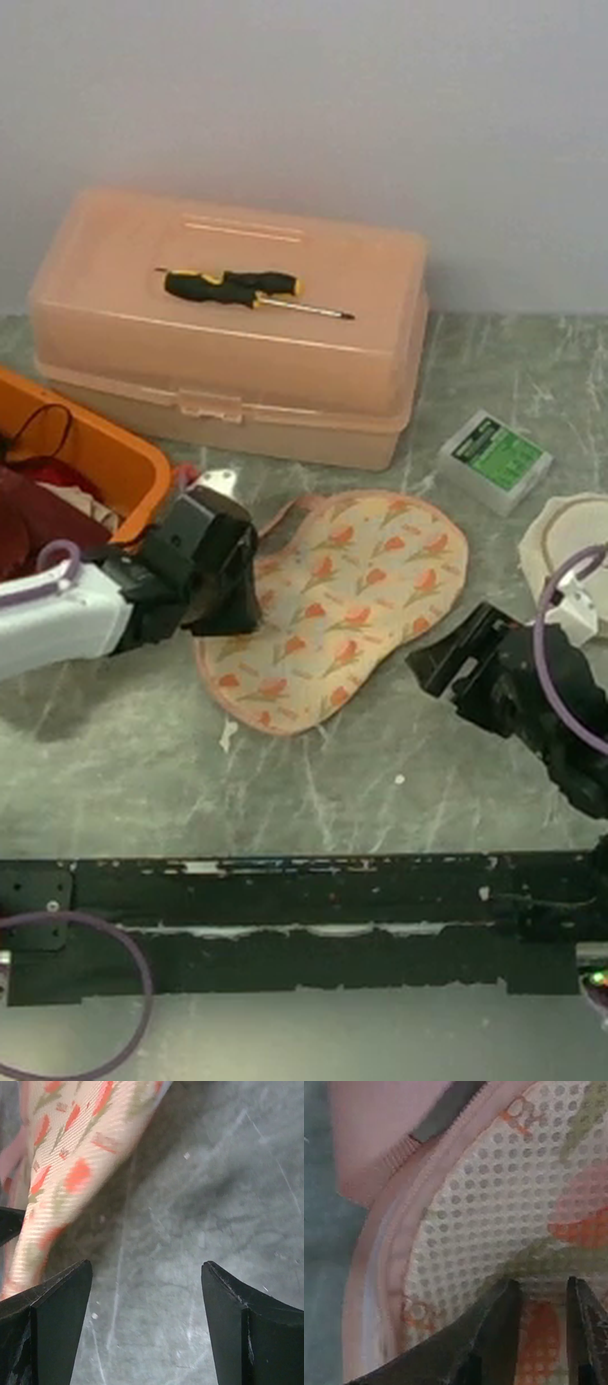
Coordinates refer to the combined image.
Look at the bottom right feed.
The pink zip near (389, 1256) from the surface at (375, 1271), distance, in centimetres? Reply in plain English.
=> They're about 0.5 cm apart.
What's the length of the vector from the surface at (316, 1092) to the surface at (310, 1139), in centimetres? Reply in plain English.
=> 1.1 cm or so.
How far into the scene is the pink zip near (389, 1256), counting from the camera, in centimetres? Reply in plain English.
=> I'd estimate 13.5 cm.
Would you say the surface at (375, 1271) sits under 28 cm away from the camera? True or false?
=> true
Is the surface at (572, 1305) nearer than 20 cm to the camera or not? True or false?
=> true
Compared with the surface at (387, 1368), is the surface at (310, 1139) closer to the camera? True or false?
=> false
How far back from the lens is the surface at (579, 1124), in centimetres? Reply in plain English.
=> I'd estimate 12.7 cm.
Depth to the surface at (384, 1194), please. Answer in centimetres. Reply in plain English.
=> Maybe 13.5 cm.
